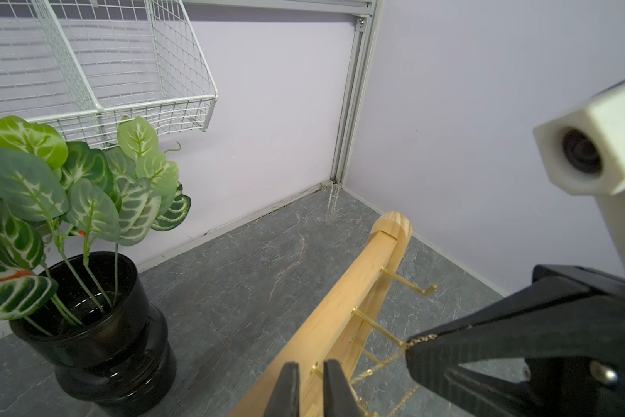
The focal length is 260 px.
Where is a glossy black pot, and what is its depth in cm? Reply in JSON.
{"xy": [98, 373], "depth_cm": 25.9}
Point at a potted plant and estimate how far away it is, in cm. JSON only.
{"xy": [65, 189], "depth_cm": 21.5}
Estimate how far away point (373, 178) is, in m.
0.726
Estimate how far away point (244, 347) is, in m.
0.396
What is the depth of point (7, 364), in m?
0.347
